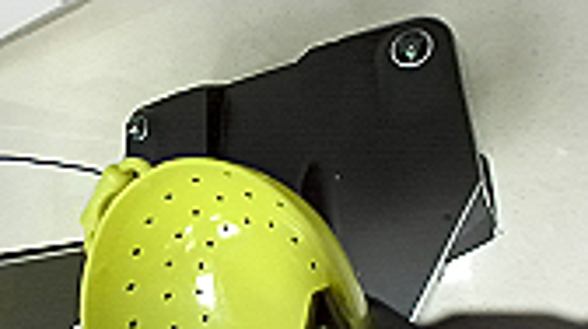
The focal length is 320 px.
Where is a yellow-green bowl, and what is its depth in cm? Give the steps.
Location: (211, 253)
Opposite edges: (85, 243), (337, 243)
Size in pixels = 337 - 85 = 252 px
True size: about 11.6 cm
Distance = focal length * true size / size in pixels = 320 * 11.6 / 252 = 14.7 cm
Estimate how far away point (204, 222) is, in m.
0.156
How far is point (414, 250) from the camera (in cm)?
38.8
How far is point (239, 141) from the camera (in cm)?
59.5
